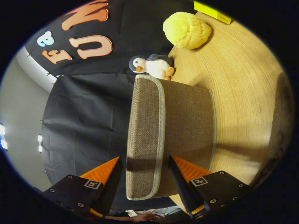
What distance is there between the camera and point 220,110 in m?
0.181

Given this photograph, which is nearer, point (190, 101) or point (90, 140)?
point (190, 101)

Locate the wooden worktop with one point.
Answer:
(241,93)

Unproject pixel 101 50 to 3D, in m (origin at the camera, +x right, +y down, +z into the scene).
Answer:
(-0.350, -0.533, 0.569)

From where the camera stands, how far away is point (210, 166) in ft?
0.514

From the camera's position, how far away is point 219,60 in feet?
0.540

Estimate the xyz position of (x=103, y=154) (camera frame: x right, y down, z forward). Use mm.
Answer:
(-386, 414, 731)

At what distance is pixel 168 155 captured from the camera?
0.461ft

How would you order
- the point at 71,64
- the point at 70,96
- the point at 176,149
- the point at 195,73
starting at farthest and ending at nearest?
1. the point at 70,96
2. the point at 71,64
3. the point at 195,73
4. the point at 176,149

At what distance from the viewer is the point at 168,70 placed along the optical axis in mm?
412

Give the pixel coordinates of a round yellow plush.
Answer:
(186,29)

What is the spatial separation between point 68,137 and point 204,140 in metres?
1.060

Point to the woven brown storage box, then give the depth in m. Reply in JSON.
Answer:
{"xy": [188, 124], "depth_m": 0.165}

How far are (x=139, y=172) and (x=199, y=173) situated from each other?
3.10 inches

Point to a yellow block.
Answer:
(211, 12)

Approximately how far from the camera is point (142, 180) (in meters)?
0.112

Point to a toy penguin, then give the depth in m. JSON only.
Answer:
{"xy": [152, 66], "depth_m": 0.421}

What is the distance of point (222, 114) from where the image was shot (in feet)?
0.572

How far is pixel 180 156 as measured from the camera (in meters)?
0.146

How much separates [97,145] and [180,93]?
0.841m

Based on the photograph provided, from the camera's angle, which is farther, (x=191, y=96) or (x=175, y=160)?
(x=191, y=96)

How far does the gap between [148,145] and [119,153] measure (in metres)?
0.752
